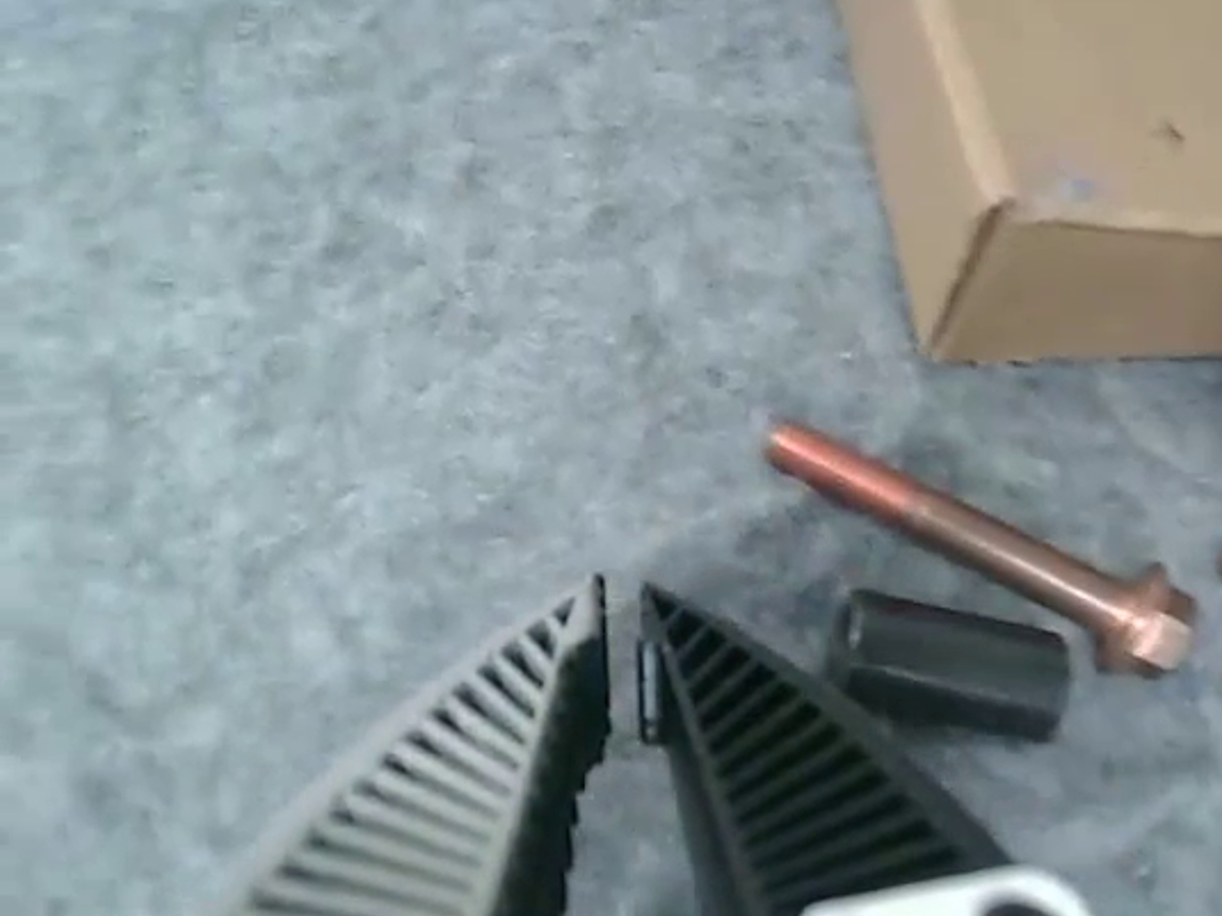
the loose sleeve near x=951, y=663 aperture needed ... 17 mm.
true length of the loose sleeve near x=951, y=663 ... 34 mm.
the bolt near x=969, y=547 z-depth ... 162 mm.
camera-to-loose sleeve near x=951, y=663 distance ... 146 mm.
